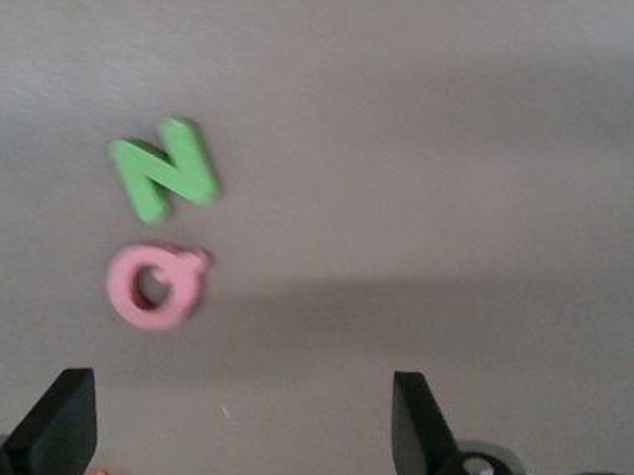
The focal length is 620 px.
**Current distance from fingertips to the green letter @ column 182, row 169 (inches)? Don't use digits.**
four inches

